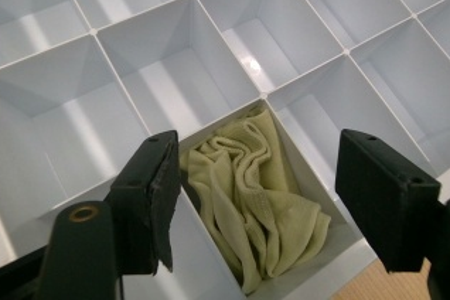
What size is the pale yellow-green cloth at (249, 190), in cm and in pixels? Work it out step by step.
Real size: about 7.4 cm
Edge pixels: (215, 131), (292, 265)
Apparent size = sqrt((292 - 215)^2 + (265 - 131)^2) = 155 px
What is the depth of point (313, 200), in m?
0.160
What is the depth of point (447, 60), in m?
0.190
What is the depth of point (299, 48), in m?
0.215
